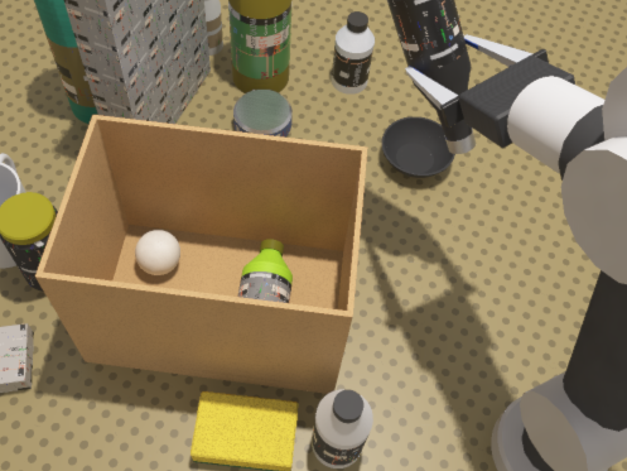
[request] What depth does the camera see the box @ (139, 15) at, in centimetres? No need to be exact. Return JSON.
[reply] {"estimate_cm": 83}
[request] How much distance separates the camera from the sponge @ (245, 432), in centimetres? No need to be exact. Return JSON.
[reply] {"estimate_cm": 79}
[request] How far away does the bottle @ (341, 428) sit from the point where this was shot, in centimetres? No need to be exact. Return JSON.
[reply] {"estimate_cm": 72}
